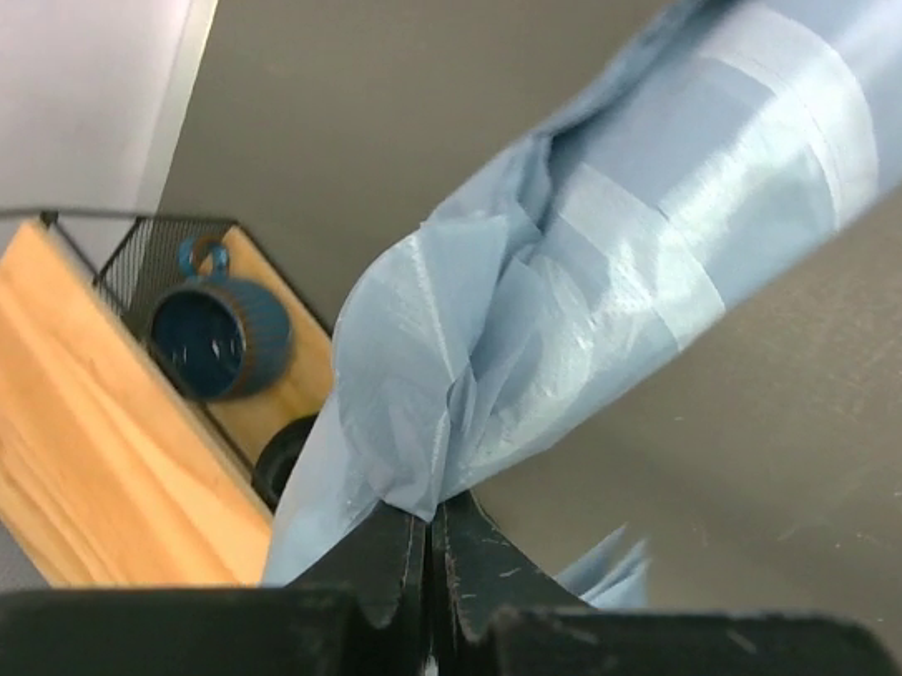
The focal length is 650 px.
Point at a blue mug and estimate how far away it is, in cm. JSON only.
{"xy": [221, 328], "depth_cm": 42.8}
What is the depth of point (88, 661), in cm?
3.2
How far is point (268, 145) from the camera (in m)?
0.449
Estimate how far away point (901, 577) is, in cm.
36.1
